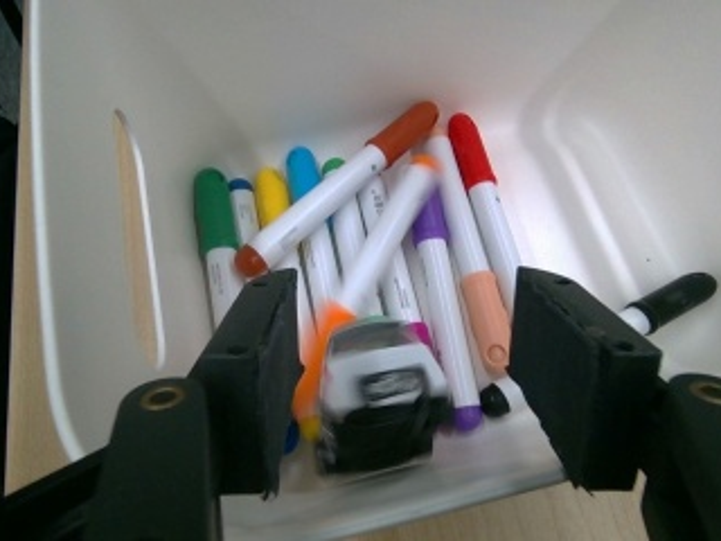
1. Depth-wise, which is further back, point (719, 204) or point (109, 215)?
Point (719, 204).
2. Of point (541, 41) and point (66, 325), which lies nearer to the camera?
Point (66, 325).
3. From this vantage point, how far off is the orange-capped marker at (366, 289)? A rough figure will do.
About 223 mm.
4. Roughly how far is the orange-capped marker at (366, 289) from point (408, 305) in the actual scene? A rough figure will do.
About 23 mm.
5. Looking at this photo, what's the depth of point (535, 145)? A rough figure will do.
About 283 mm.
6. Say whether point (577, 406) sits closer to the lens than point (408, 305) does.
Yes.
7. Distance of point (719, 204) relative to point (66, 325)? A rough figure will do.
About 262 mm.
